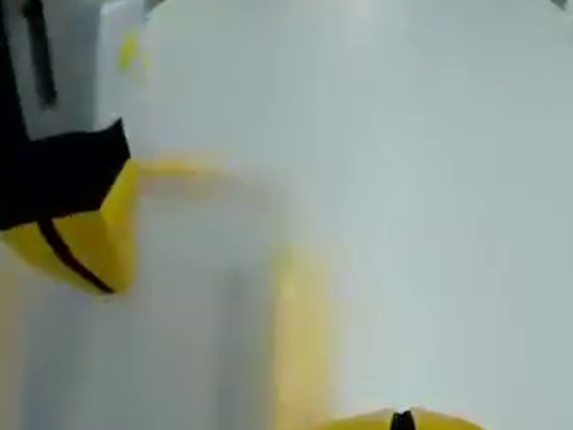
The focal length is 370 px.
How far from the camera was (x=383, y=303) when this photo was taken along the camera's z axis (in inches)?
8.38

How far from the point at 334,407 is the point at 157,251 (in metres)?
0.148

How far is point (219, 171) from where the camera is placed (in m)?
0.286

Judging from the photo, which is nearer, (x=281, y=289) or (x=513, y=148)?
(x=281, y=289)

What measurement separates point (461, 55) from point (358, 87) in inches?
8.57

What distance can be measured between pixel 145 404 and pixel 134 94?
309mm

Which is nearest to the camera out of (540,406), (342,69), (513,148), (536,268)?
(540,406)

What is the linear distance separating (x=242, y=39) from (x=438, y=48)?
0.277 meters

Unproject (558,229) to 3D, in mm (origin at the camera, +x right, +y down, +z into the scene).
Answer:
(225, 9, 253)

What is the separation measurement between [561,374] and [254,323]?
196 millimetres

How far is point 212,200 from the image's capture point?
267 mm

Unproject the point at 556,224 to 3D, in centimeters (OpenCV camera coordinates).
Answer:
(22.6, 0.4, 25.6)

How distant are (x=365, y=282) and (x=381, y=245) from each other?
0.105ft

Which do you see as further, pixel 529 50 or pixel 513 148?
pixel 529 50

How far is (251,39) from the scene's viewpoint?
453 mm

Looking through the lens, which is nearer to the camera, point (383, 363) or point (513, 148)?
point (383, 363)

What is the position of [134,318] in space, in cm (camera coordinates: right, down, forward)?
(-9.6, 5.8, 20.8)

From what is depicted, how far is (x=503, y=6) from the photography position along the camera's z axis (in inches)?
30.21

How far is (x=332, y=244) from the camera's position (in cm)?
24.2

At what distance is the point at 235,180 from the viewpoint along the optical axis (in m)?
0.280

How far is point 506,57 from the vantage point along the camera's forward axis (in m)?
0.496

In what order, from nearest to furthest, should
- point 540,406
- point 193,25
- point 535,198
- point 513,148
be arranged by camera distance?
point 540,406 < point 535,198 < point 513,148 < point 193,25

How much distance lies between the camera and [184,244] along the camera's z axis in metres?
0.243
